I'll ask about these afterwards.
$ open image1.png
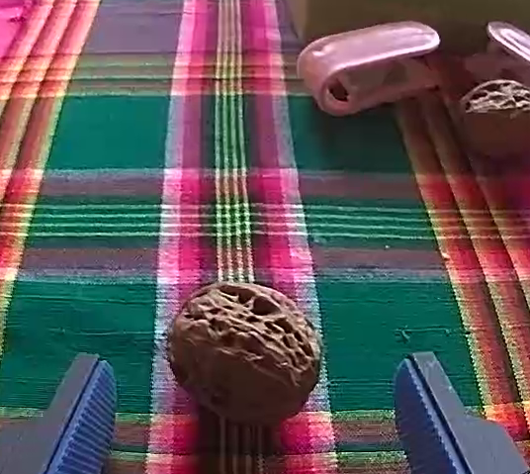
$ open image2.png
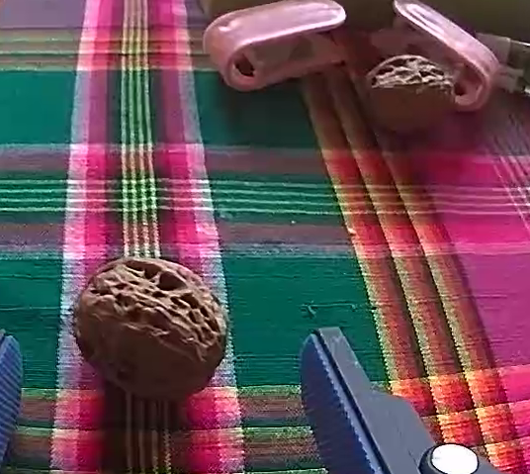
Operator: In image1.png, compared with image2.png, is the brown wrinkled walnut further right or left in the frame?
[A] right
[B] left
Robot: [A]
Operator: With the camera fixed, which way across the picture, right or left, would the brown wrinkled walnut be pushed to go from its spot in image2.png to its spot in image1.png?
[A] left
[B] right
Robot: [B]
